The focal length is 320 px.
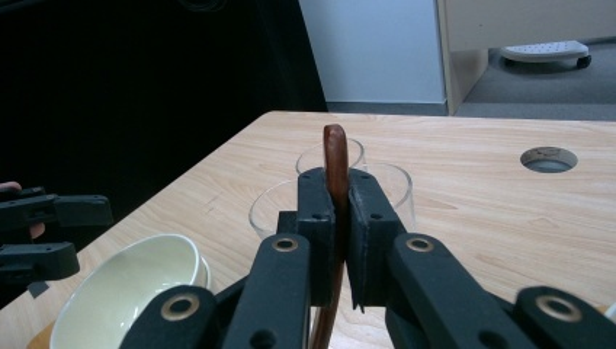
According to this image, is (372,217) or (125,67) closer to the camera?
(372,217)

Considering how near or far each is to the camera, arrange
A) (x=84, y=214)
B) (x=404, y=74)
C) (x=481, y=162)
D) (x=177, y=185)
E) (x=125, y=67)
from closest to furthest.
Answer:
(x=84, y=214), (x=481, y=162), (x=177, y=185), (x=125, y=67), (x=404, y=74)

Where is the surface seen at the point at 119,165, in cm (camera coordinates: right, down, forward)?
(-74.4, -3.7, 124.9)

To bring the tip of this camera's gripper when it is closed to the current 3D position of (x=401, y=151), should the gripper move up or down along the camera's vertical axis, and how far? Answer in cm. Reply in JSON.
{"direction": "up", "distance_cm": 3.8}

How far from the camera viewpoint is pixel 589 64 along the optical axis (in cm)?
150.1

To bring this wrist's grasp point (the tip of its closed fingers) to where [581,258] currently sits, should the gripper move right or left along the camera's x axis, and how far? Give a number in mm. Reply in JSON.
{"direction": "right", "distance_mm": 209}

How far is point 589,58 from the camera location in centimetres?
149.8

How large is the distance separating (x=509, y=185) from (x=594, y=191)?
68 mm

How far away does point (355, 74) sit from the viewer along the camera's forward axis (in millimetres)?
1746

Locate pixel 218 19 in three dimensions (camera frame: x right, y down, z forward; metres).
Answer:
(-0.418, -0.731, 1.486)

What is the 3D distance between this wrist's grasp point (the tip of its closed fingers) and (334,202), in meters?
0.02

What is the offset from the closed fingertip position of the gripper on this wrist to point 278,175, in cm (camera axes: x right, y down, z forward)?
(-5.4, -0.5, 38.8)

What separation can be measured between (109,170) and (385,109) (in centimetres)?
136.3

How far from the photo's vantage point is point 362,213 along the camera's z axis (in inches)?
3.09

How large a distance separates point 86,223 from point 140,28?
1.25m

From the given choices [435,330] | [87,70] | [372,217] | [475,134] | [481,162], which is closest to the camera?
[435,330]

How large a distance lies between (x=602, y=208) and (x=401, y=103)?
149.1cm

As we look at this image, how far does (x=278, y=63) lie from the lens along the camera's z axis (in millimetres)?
1617

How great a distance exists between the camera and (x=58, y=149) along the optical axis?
109.6 cm

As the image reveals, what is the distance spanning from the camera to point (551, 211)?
11.40 inches

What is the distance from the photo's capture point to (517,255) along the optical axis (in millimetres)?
267

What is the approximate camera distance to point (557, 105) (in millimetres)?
1341

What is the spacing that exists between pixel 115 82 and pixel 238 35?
0.64 metres

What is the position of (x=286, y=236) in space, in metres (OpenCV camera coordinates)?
(-0.005, 0.014, 0.072)

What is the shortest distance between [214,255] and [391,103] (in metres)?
1.53

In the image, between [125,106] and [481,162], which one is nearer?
[481,162]

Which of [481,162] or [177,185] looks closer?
[481,162]
